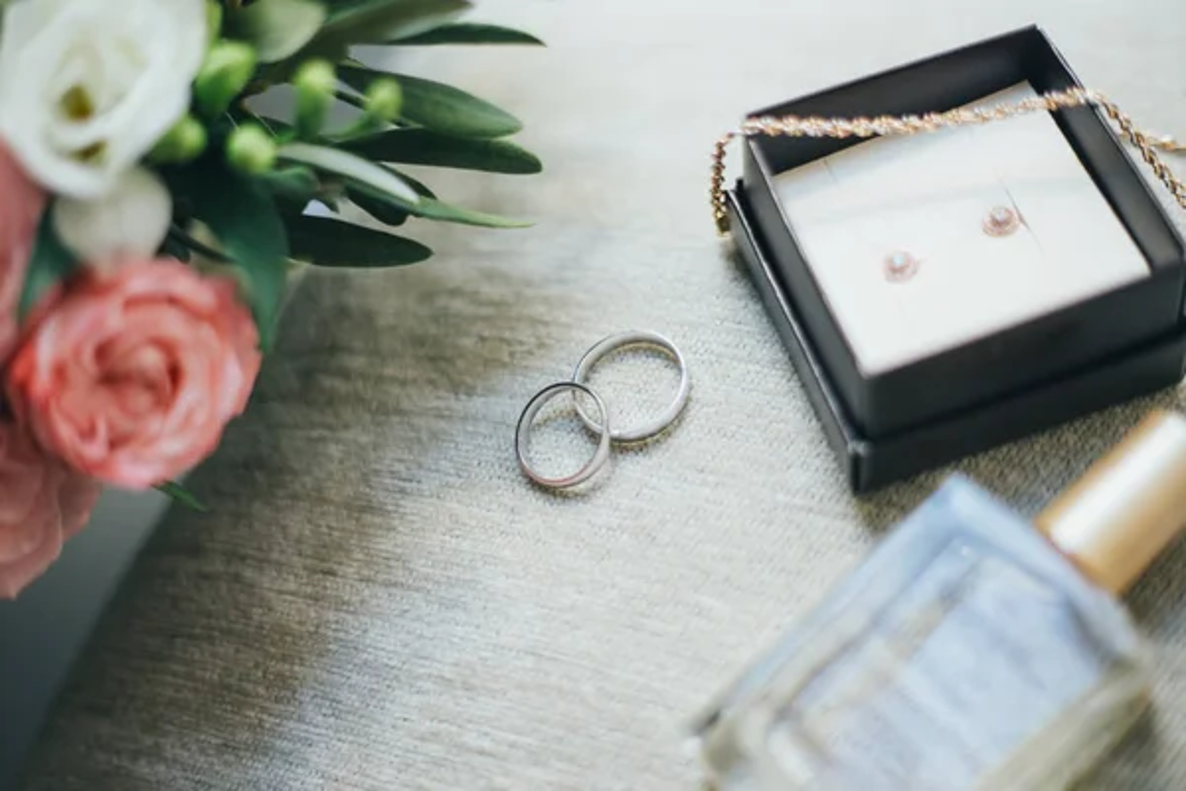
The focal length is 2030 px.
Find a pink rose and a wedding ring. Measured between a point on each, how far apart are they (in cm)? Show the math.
Pink rose: pixel (137, 370), depth ≈ 31.5 cm
Wedding ring: pixel (629, 343), depth ≈ 38.7 cm
Offset in the image plane ≈ 7.8 cm
Depth offset = 38.7 - 31.5 = 7.2 cm
Straight-line distance = √(offset in the image plane² + depth offset²) = √(7.8² + 7.2²) = 10.6 cm
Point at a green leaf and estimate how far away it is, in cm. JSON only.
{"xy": [445, 151], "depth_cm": 38.1}
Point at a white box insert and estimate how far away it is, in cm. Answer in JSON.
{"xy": [953, 234], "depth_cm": 36.3}
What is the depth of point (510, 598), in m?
0.366
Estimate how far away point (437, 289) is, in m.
0.405
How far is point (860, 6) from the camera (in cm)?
41.5
